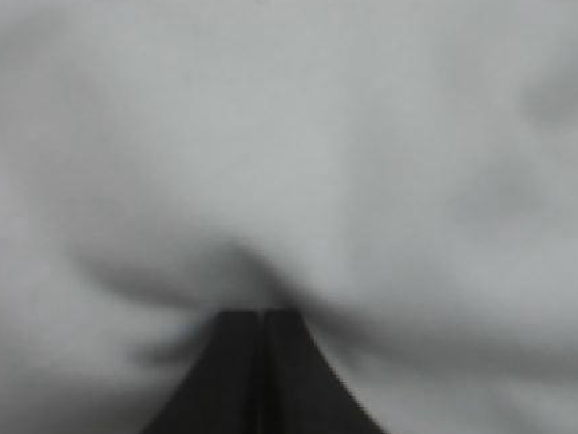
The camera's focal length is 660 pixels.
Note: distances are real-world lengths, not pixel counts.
The distance of point column 289, row 255 from point column 472, row 324 is about 0.038 m.
The distance between the lens and point column 80, row 311 is 0.112 m.
The range from the camera to point column 289, row 255 is 0.119 m.
